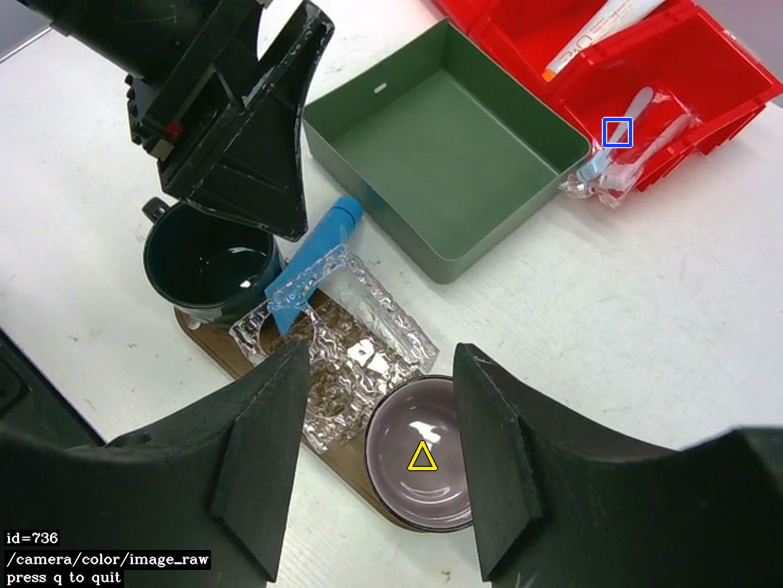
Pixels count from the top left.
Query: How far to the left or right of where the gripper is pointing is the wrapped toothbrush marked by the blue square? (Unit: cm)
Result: I'd say 22.0cm right.
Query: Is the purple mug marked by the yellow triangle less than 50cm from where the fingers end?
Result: yes
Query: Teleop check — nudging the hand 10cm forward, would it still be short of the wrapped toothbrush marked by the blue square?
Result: yes
